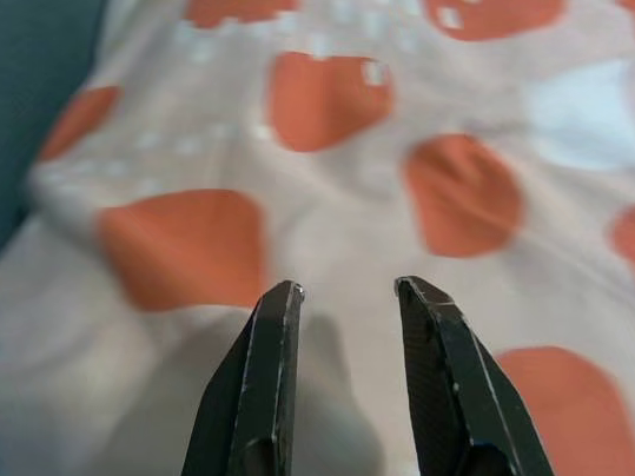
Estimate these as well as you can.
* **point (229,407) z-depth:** 0.072 meters
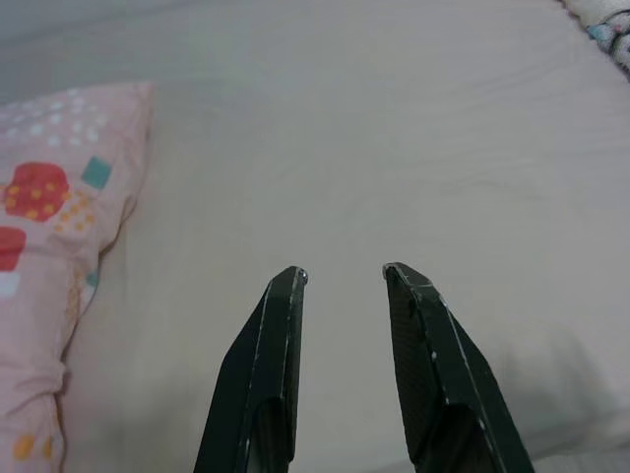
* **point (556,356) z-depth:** 0.377 meters
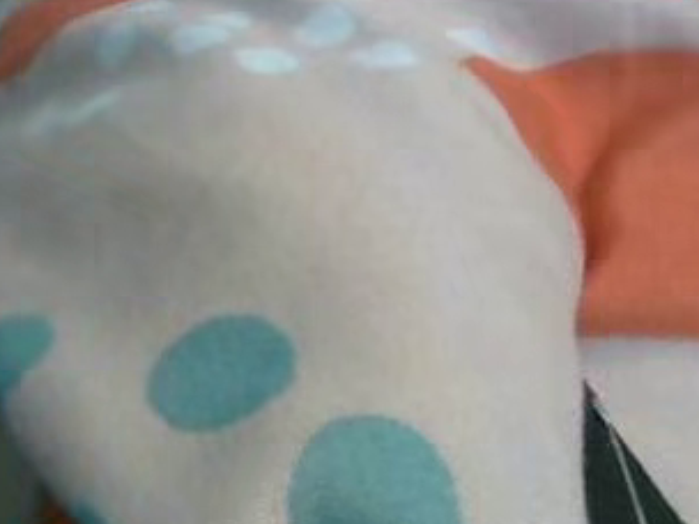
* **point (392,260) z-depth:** 0.075 meters
